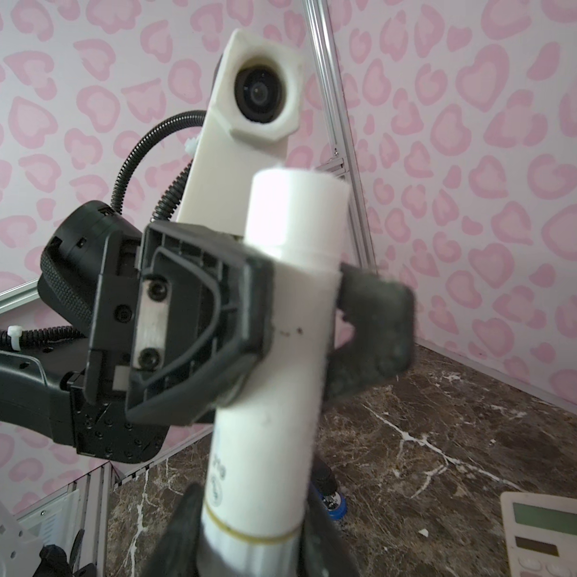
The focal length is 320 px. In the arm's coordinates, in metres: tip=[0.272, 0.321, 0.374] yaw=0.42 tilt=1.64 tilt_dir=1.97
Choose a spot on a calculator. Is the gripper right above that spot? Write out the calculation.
Calculator: pixel (569, 537)
Spot straight below the gripper: (243, 474)
Gap right in the image ≈ 0.231 m
Gap up in the image ≈ 0.141 m, after correcting for the viewing angle (in raw pixels, the point is below the landing spot)
Image right, in the arm's axes = (cos(yaw), sin(yaw)) = (cos(0.42), sin(0.42)) = (0.913, 0.408)
Image up, in the arm's axes = (-sin(yaw), cos(yaw)) = (-0.408, 0.913)
Move = gap right * image right + gap up * image up = 0.231 * (0.913, 0.408) + 0.141 * (-0.408, 0.913) = (0.153, 0.223) m
Target = tip + move = (0.272, 0.321) + (0.153, 0.223) = (0.425, 0.544) m
Length of the move = sqrt(0.153^2 + 0.223^2) = 0.270 m
Lined up (within 0.02 m)? 0.270 >= 0.02, so no
